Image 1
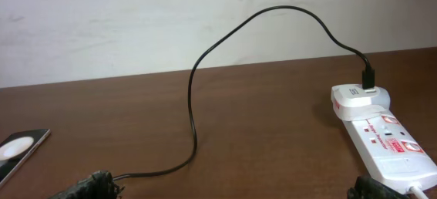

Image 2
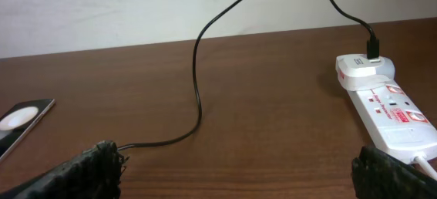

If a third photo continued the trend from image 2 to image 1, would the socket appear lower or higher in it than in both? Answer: Lower
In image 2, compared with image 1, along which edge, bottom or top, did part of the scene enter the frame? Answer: Bottom
